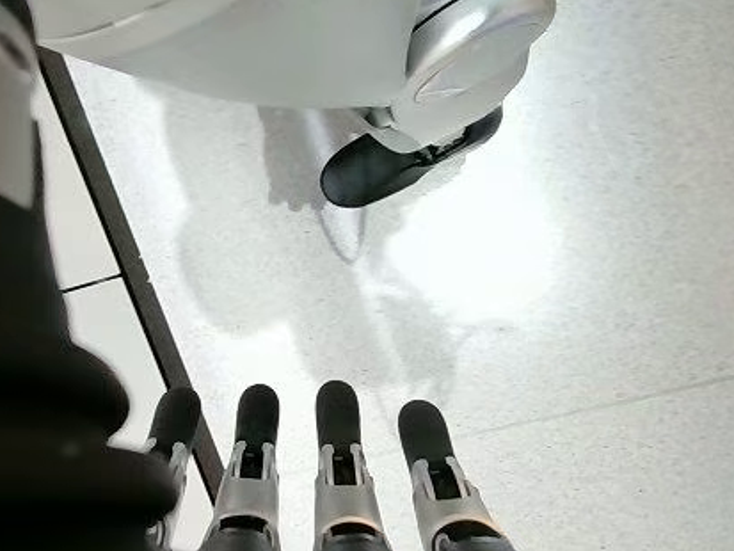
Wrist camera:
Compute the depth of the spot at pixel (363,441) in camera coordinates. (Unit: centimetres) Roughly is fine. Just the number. 62
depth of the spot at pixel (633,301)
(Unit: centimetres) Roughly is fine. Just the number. 59
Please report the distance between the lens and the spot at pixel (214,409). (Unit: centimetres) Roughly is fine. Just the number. 61
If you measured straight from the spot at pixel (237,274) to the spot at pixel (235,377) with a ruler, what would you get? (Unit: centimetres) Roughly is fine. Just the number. 12
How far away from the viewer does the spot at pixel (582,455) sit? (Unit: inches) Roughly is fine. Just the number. 24
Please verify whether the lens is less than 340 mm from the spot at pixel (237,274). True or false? false
